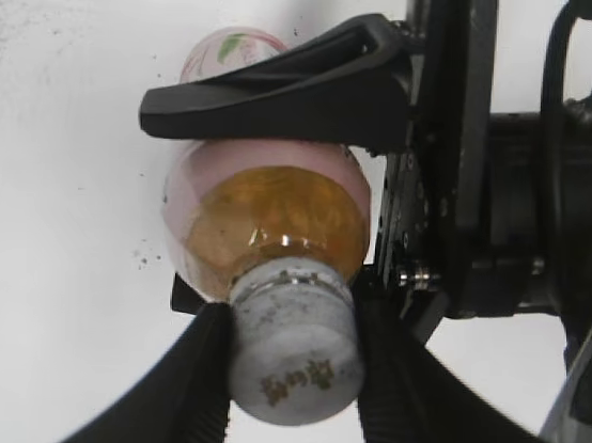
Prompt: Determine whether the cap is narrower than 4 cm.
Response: Yes.

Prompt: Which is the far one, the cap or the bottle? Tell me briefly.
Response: The bottle is further.

